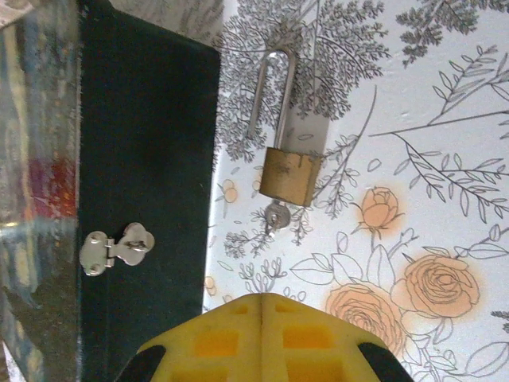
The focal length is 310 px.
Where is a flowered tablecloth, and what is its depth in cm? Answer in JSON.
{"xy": [430, 159], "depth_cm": 12.7}
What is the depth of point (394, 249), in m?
0.139
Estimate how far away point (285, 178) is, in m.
0.157
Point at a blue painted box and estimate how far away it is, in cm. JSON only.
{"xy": [151, 159], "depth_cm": 16.4}
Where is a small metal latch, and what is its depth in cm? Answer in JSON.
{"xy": [117, 246], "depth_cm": 15.2}
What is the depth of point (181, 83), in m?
0.175
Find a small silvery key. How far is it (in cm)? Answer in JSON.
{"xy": [276, 216], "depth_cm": 17.8}
